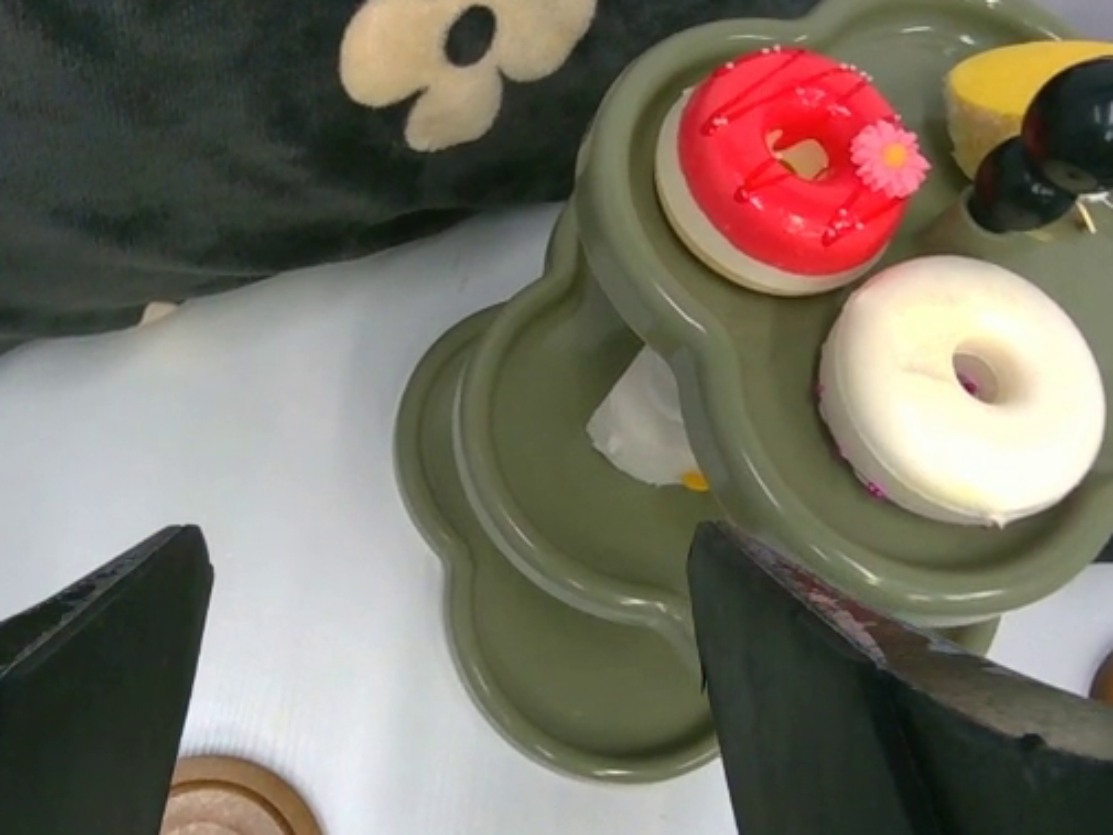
If this image were displayed mirrored, would the red donut located at 792,232 show up on the left or right half? Answer: Left
Which side of the red donut located at 792,232, right or left in the image, would need padding to protect it from a sideways knock against the white donut located at 968,454? Answer: Right
Trimming the image from the top edge downward, which of the red donut located at 792,232 or the white donut located at 968,454 stays visible longer? Answer: The white donut
